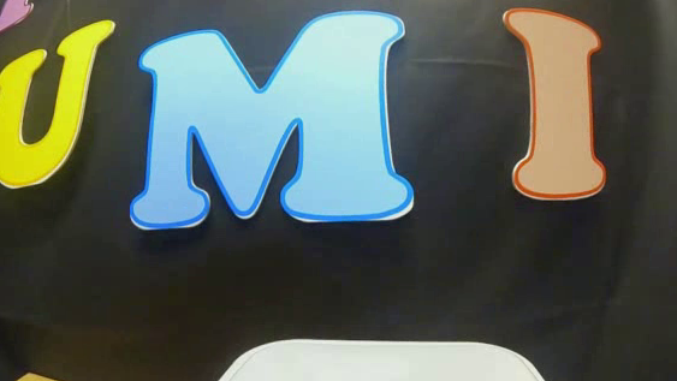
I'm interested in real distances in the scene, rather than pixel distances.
d(point (185,369), point (368,266)) = 32.7 cm
real distance point (433,259) to point (168,332) = 38.4 cm
point (574,179)–point (633,328) distance = 29.6 cm
point (633,328) camera depth = 43.7 cm
